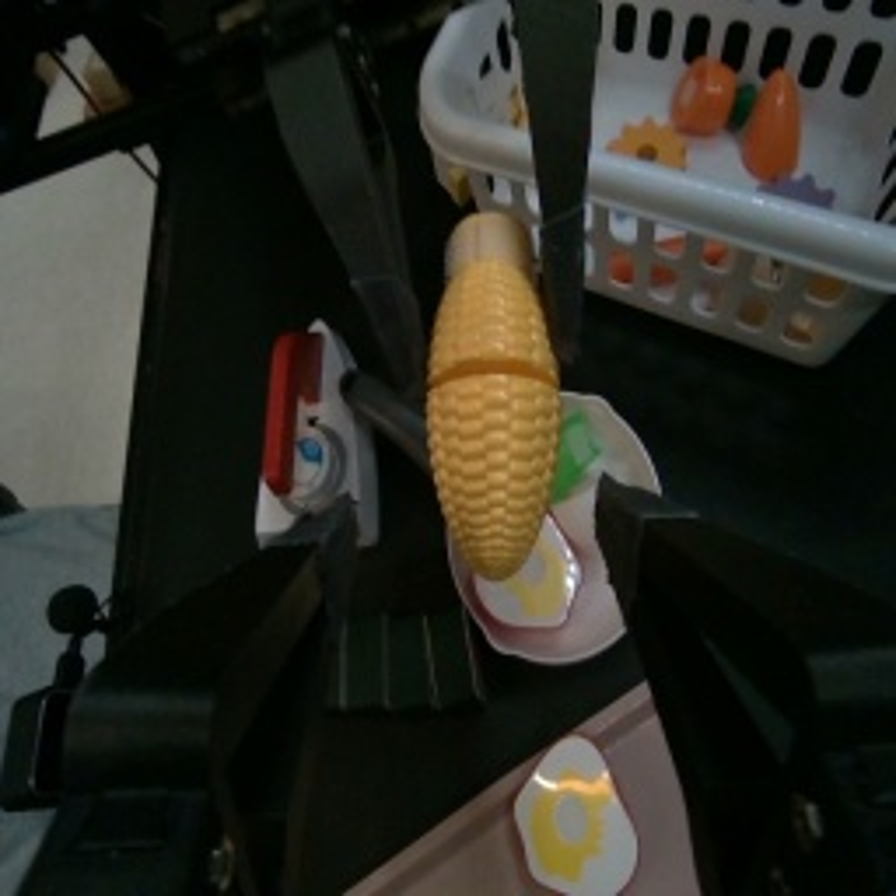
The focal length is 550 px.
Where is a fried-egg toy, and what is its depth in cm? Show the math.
Location: (572, 824)
Edge pixels: (518, 834), (623, 807)
Size in the image = sqrt((623 - 518)^2 + (834 - 807)^2) = 108 px
Real size ≈ 5.1 cm
Depth = focal length * real size / size in the image = 550 * 5.1 / 108 = 26.0 cm
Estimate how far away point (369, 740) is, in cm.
30.5
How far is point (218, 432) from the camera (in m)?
0.411
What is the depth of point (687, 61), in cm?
40.8
